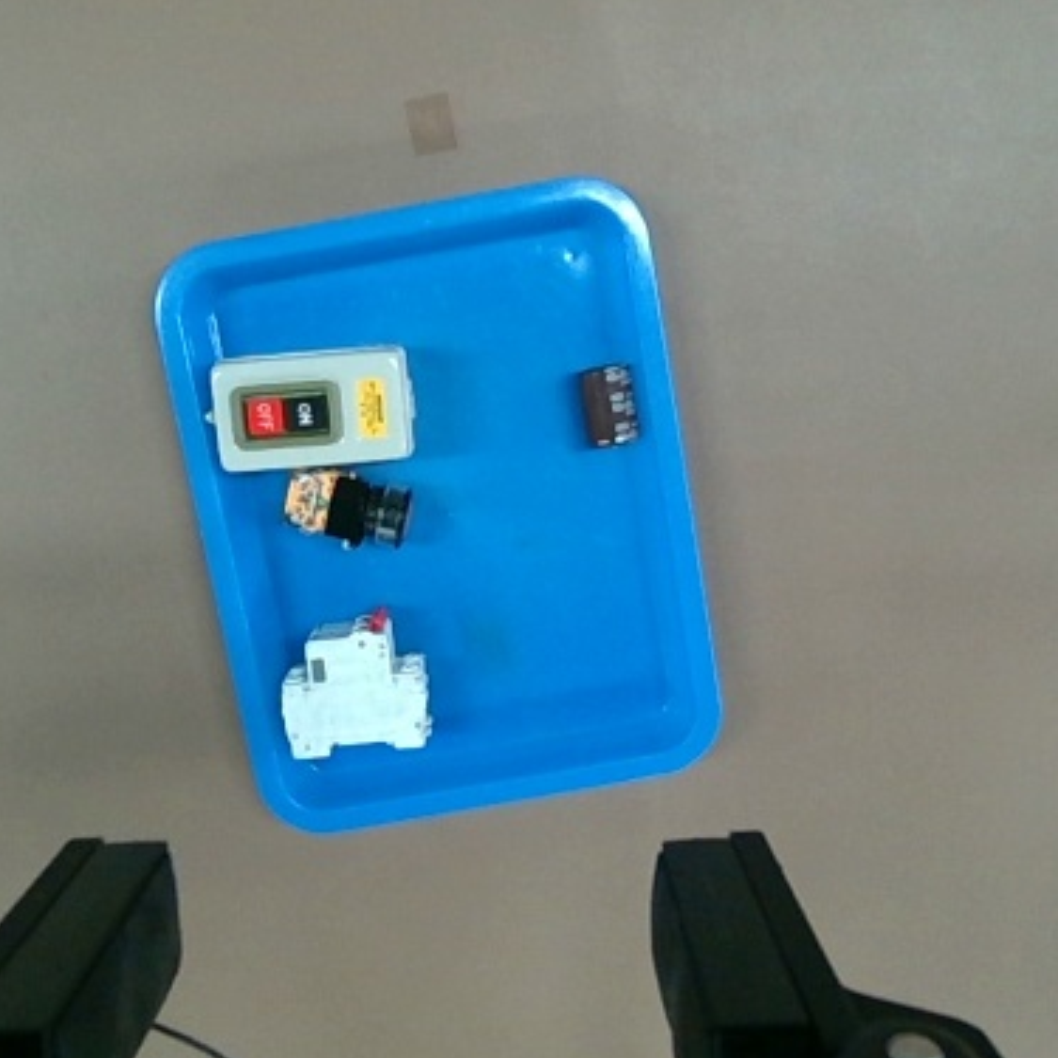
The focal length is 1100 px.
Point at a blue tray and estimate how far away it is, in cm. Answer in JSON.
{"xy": [543, 582], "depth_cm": 63.0}
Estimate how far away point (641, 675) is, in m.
0.638
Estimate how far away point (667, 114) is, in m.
0.592
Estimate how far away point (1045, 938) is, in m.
0.668
